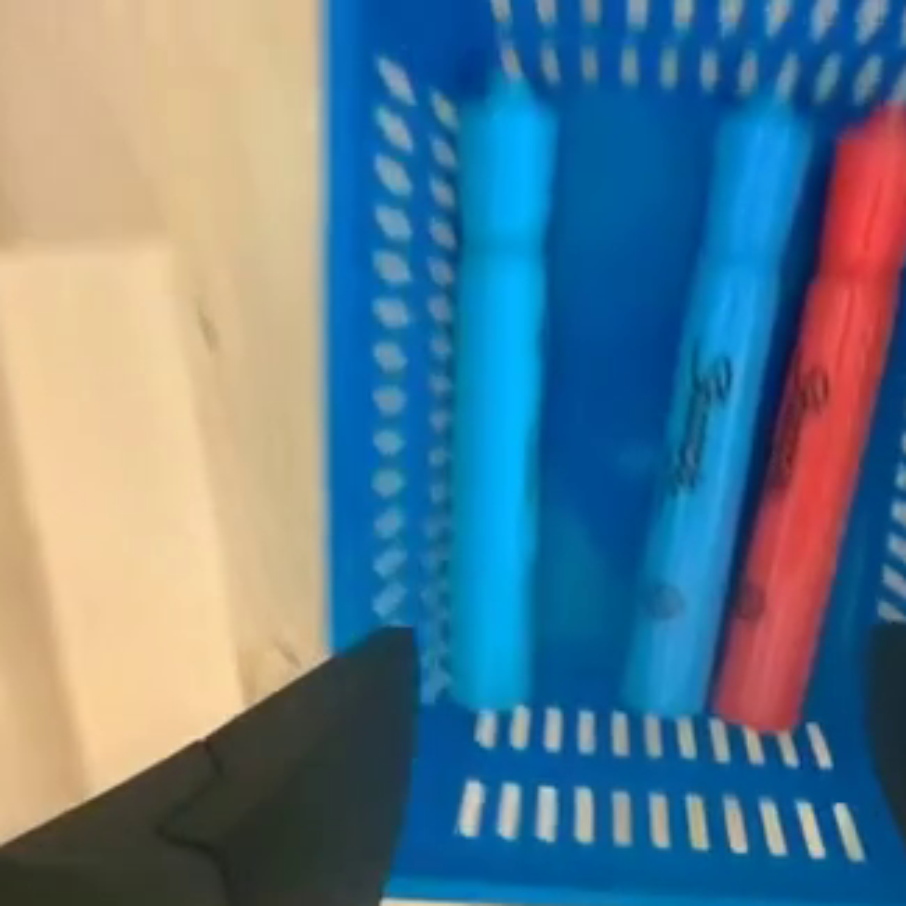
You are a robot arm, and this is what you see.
### Give me the range from the camera to the blue basket.
Options: 11.4 centimetres | 16.4 centimetres
16.4 centimetres

### Grasp planning: width of the red marker (cm)?
1.7 centimetres.

### How big is the red marker along its longest side?
Options: 5.8 centimetres | 8.4 centimetres | 12.2 centimetres | 17.7 centimetres
12.2 centimetres

